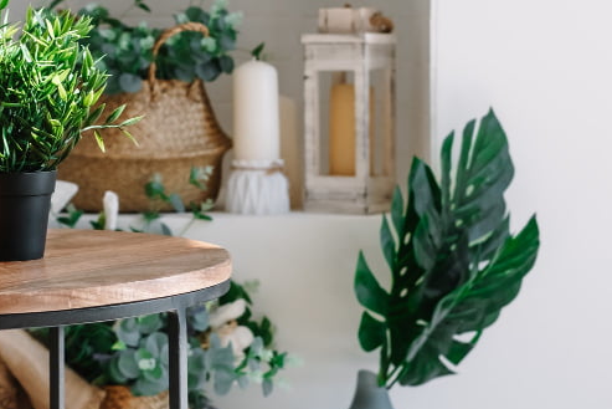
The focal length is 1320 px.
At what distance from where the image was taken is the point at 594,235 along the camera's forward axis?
3.23m

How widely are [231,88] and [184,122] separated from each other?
1.64 feet

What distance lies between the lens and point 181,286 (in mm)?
1538

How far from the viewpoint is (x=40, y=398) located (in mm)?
2747

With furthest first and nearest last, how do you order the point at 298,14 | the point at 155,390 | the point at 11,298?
the point at 298,14 > the point at 155,390 > the point at 11,298

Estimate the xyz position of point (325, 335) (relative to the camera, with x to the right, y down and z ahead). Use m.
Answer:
(0.05, 0.32, 3.25)

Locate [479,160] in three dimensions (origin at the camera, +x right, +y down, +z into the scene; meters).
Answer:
(0.39, -0.10, 3.01)

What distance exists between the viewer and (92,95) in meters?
1.65

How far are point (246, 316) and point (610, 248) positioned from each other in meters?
0.89

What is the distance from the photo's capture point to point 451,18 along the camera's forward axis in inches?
124

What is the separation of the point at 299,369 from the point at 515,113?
0.81m

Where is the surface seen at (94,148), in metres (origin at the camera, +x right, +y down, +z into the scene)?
(-0.51, -0.13, 3.16)

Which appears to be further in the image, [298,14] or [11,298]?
[298,14]

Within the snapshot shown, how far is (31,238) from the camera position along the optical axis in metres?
1.67

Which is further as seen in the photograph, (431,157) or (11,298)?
(431,157)

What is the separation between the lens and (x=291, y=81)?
3646mm

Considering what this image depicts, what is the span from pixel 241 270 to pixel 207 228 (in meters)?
0.13

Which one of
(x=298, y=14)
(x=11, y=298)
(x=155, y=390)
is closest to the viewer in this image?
(x=11, y=298)

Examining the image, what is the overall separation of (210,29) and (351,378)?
3.01 ft

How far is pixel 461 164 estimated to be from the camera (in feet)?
9.89

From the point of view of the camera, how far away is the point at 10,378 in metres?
2.77

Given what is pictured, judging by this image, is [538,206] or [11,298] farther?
[538,206]

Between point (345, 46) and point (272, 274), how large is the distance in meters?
0.58
